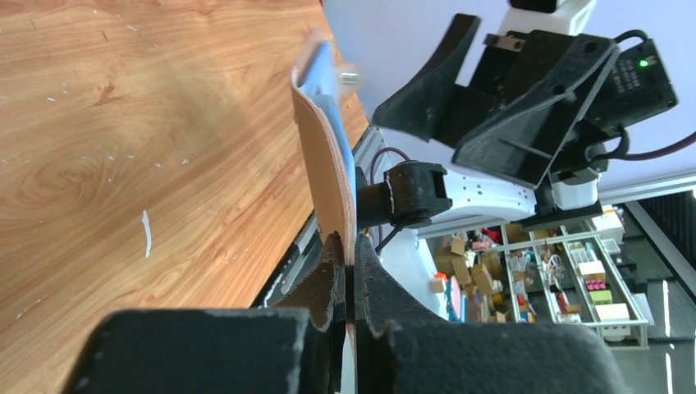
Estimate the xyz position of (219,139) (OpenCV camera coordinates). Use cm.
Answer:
(-12.8, -5.8, 33.7)

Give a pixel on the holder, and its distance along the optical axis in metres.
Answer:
(328,172), 0.130 metres

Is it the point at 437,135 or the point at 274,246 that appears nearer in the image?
the point at 437,135

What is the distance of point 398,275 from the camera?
2.290ft

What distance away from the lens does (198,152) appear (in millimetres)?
309

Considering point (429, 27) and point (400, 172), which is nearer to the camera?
point (400, 172)

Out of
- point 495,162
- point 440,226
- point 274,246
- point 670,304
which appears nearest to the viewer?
point 495,162

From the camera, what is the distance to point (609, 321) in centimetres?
377.3

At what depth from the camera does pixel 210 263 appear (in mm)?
295

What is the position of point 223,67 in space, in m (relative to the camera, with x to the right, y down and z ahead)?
(-0.135, -0.137, 0.365)

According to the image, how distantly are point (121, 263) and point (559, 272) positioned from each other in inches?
194.93

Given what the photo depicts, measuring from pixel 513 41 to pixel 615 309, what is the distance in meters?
4.667

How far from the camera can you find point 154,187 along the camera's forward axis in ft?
0.862

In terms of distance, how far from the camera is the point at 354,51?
0.718 m

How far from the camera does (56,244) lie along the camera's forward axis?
0.652 feet

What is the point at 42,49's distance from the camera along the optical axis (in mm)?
215

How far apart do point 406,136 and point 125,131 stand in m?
0.625

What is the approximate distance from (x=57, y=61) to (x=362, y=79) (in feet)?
1.913
